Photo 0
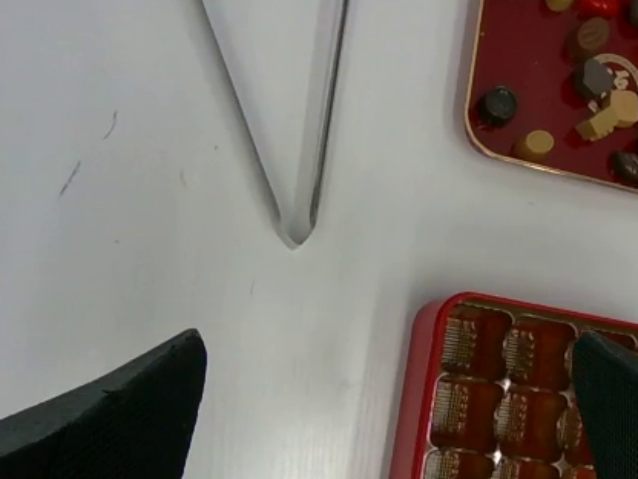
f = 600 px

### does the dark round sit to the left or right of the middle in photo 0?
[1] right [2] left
1

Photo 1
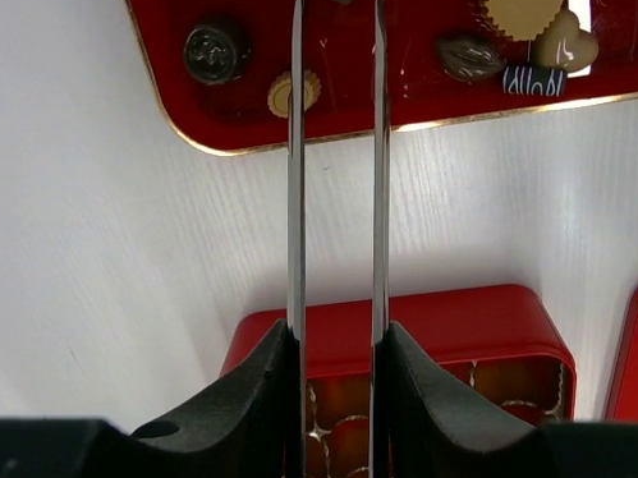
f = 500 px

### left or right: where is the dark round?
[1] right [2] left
2

